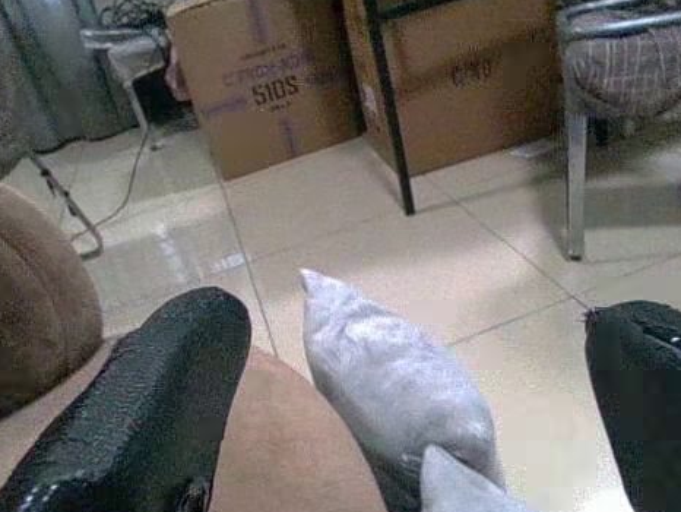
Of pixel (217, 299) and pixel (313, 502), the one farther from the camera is pixel (313, 502).
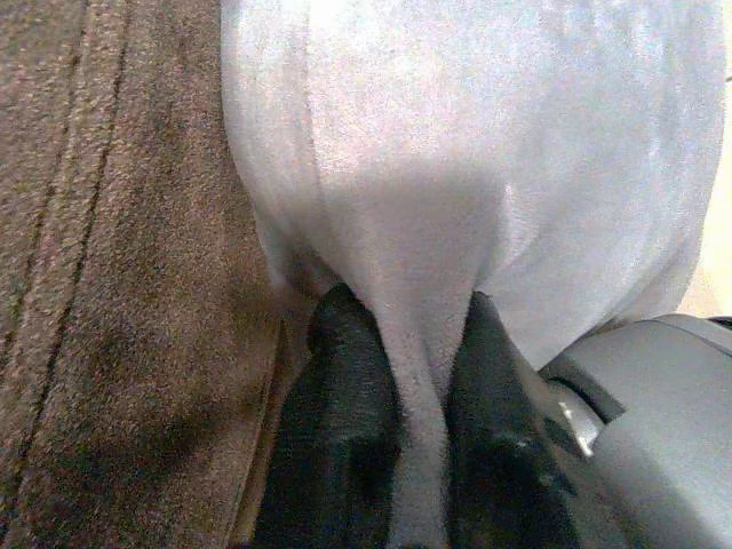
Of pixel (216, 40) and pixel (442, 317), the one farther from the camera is pixel (216, 40).
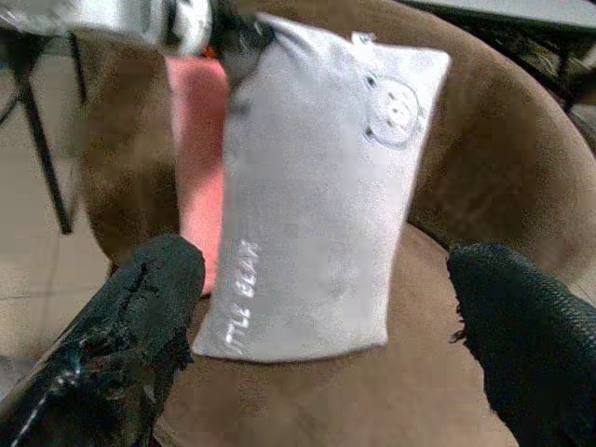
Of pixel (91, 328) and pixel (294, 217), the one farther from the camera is pixel (294, 217).
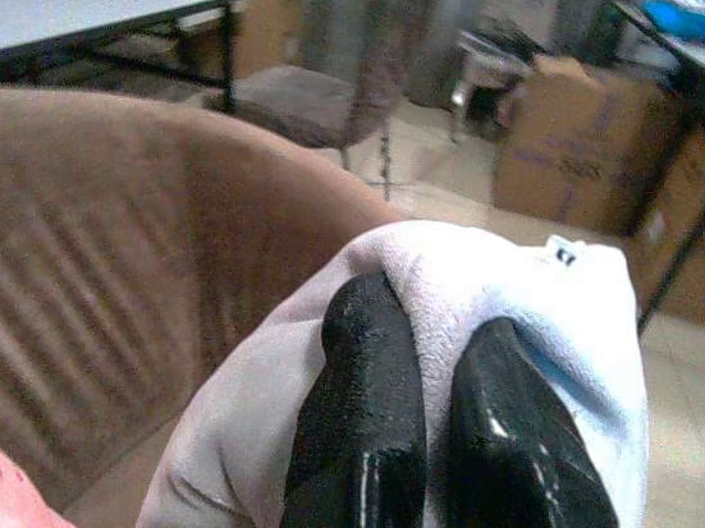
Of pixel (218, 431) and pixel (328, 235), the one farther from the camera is pixel (328, 235).
